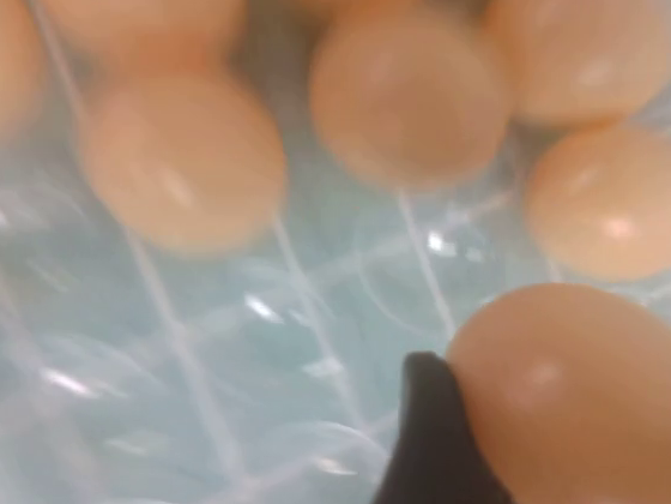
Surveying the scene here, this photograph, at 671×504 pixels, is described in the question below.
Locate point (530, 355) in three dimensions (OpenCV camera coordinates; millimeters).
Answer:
(30, 16, 114)

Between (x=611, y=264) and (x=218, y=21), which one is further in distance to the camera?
(x=611, y=264)

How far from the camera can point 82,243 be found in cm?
20.7

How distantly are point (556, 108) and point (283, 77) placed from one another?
79 mm

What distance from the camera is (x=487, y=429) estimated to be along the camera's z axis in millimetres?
112

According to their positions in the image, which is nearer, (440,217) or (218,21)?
(218,21)

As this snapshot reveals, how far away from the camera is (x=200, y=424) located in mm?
212

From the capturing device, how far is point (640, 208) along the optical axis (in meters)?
0.198

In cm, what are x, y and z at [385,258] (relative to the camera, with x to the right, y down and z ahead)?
(1.5, 0.2, 22.5)

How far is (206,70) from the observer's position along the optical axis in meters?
0.180

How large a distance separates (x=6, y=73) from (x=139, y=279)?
65 millimetres

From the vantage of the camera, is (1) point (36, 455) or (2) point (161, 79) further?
(1) point (36, 455)

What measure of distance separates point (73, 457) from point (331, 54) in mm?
133

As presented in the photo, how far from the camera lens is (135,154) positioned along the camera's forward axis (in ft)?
0.563

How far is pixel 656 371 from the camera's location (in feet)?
0.366

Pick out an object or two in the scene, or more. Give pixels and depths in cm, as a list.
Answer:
- egg (579, 414): 10.8 cm

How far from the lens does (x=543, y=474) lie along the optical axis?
4.17 inches

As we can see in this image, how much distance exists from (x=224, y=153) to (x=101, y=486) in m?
0.105
